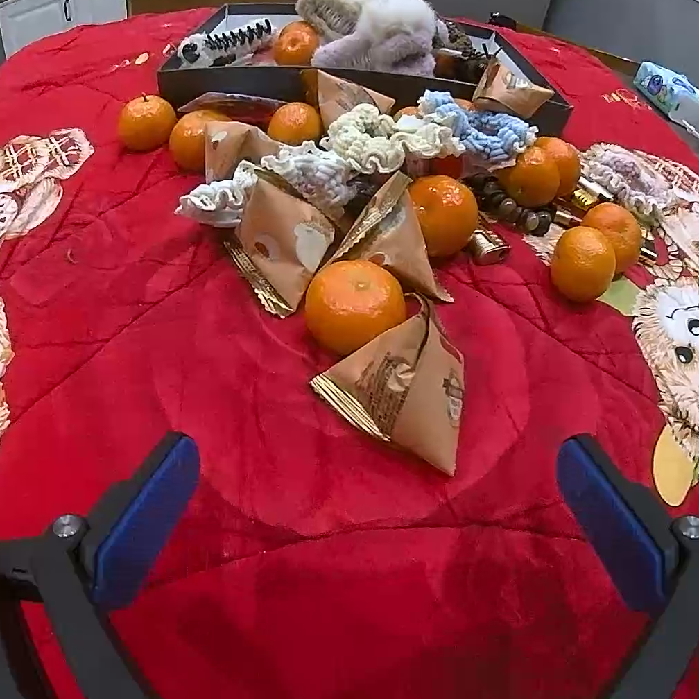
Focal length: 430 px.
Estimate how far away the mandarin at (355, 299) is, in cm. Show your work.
Actual span ~ 3.9 cm
Endpoints: (306, 329), (394, 276)
Span in the image = sqrt((394 - 306)**2 + (329 - 276)**2) = 103 px
Depth = focal length * actual span / span in the image = 430 * 3.9 / 103 = 16.3 cm
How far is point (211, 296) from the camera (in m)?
0.176
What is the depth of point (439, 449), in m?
0.132
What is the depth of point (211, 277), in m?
0.182
